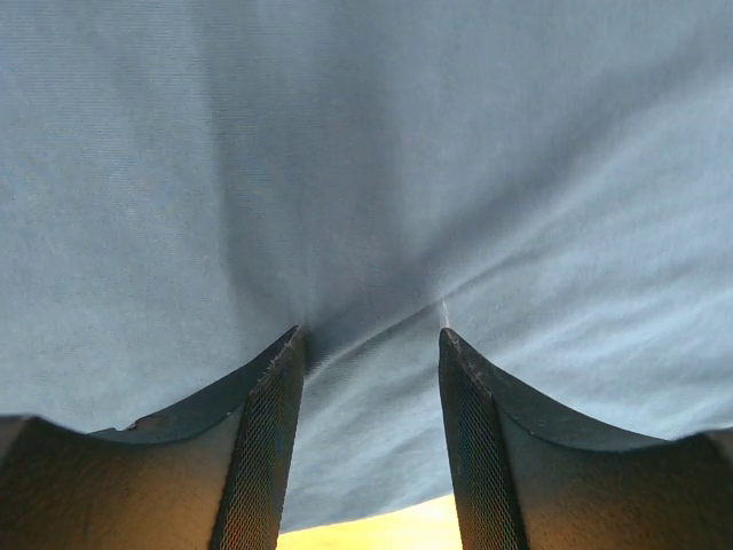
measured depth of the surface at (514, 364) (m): 0.173
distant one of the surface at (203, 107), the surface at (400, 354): surface at (400, 354)
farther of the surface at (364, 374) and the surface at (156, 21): surface at (364, 374)
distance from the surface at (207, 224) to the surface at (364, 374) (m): 0.076
